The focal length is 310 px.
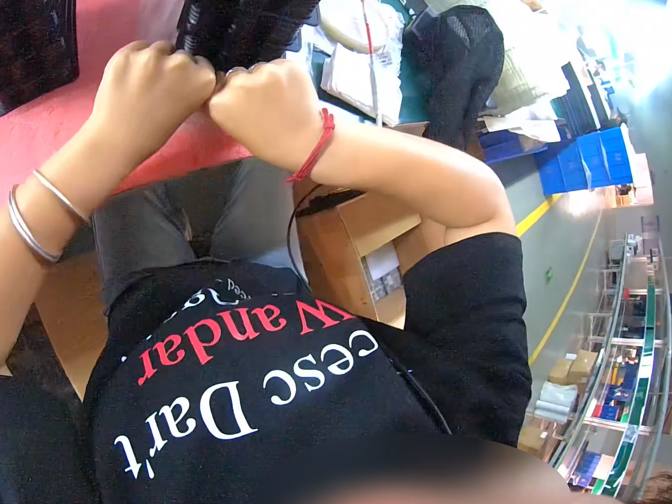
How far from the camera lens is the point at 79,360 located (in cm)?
19.5

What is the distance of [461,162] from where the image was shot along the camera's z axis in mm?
260

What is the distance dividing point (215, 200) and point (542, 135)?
860mm

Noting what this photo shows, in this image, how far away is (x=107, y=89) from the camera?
126 mm

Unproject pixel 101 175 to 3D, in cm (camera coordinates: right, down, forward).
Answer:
(-14.1, -4.9, 14.1)

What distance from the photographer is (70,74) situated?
0.16 metres

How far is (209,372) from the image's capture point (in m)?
0.18

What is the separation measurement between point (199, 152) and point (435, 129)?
32.8cm

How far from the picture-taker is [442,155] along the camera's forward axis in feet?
0.82

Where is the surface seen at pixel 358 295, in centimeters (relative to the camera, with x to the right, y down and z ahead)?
(6.9, 13.2, 93.5)

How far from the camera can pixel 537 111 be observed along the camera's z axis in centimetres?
64.2

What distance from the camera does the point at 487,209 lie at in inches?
10.76

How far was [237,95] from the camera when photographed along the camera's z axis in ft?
0.57

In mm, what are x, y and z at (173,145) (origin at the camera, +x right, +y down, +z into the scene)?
(-134, -92, 219)
